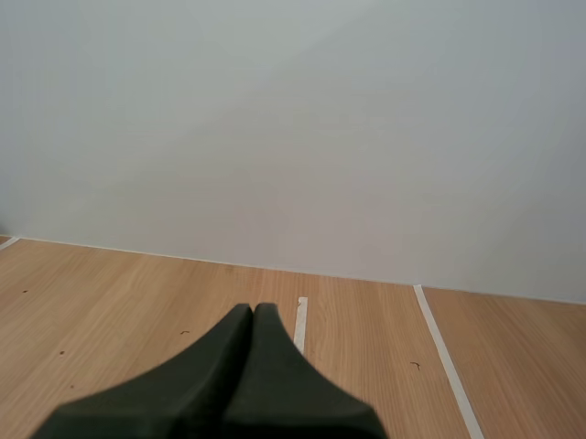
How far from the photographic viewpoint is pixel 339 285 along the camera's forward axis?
50.5 cm

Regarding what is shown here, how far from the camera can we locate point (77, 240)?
0.535 metres

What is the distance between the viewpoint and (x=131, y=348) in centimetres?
36.8

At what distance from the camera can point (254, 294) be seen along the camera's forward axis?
1.551ft

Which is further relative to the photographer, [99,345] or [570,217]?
[570,217]

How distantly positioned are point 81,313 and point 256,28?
0.379 metres

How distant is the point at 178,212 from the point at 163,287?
106 millimetres

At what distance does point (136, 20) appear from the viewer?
389mm

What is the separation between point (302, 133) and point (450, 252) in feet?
0.864

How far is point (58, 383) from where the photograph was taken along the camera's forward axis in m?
0.322

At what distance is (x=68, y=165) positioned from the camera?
0.478 metres

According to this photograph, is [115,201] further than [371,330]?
Yes

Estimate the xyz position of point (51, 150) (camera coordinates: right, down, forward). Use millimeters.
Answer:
(-326, -97, 470)

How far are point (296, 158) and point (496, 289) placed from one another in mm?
350

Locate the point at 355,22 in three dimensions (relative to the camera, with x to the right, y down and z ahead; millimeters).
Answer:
(64, -212, 372)

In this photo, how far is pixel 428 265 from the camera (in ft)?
1.657

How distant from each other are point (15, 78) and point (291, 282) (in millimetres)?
433

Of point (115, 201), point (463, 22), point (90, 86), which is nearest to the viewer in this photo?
point (463, 22)

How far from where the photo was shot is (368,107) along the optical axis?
411mm

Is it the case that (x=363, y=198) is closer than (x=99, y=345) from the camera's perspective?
No

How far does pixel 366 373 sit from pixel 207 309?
0.201m

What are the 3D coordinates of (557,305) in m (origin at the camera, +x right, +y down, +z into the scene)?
(0.379, 0.120, 0.508)

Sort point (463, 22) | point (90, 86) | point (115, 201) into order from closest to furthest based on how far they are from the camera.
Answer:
point (463, 22)
point (90, 86)
point (115, 201)
